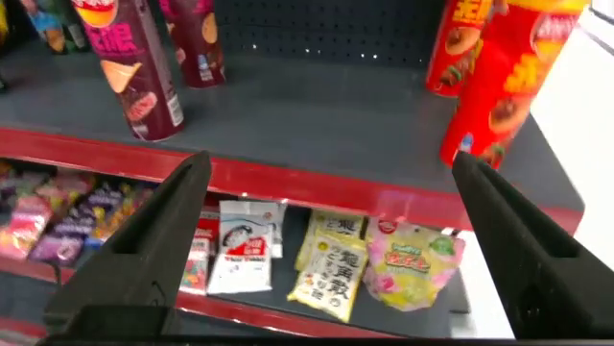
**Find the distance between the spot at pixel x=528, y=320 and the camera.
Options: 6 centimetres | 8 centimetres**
8 centimetres

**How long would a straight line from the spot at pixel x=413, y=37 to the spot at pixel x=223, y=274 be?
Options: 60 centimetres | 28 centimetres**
60 centimetres

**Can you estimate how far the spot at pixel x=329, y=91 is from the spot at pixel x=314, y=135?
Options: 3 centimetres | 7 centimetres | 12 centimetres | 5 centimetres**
12 centimetres

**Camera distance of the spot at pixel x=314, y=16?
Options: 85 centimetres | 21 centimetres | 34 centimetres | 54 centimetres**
54 centimetres

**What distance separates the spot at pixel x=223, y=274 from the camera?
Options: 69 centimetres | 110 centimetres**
69 centimetres

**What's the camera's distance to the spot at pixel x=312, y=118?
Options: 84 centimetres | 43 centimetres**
43 centimetres

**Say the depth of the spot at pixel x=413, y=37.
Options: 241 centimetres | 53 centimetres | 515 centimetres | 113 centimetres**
53 centimetres

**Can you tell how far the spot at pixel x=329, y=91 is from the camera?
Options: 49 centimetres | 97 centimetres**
49 centimetres

